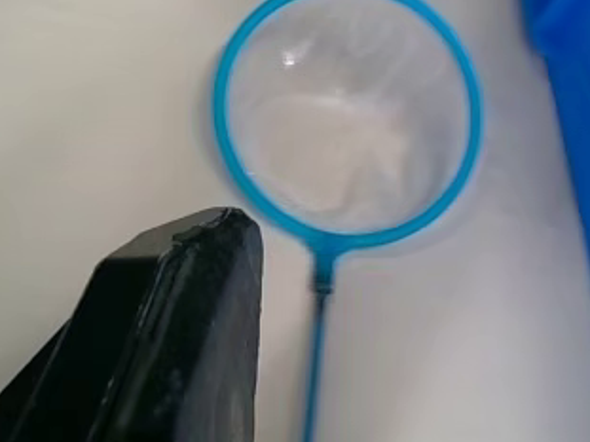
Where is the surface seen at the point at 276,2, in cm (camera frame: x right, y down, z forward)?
(-0.5, -6.4, 22.1)

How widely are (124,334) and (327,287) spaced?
0.136 meters

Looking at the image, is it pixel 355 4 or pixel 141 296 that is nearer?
pixel 141 296

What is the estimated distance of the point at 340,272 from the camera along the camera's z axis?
0.206m

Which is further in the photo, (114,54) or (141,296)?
(114,54)

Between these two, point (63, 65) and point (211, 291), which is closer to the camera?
point (211, 291)

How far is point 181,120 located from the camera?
0.217 meters

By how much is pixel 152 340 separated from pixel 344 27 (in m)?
0.181

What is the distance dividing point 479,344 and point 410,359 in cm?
2.2

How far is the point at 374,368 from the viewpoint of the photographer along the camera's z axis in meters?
0.195

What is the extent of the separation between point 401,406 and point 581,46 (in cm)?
13.1

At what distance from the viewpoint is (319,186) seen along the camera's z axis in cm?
21.7

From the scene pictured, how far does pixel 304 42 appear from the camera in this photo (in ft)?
0.755

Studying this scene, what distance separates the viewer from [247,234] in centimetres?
9.1

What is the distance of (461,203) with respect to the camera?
0.226m

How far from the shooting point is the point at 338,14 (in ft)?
0.756

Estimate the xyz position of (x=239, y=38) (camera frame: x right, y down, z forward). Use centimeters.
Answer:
(-1.5, -5.2, 21.6)

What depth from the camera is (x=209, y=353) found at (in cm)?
7.0

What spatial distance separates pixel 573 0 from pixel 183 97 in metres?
0.129

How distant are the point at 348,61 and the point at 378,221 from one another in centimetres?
5.4

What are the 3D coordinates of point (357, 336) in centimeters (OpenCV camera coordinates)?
(1.7, 3.0, 19.8)
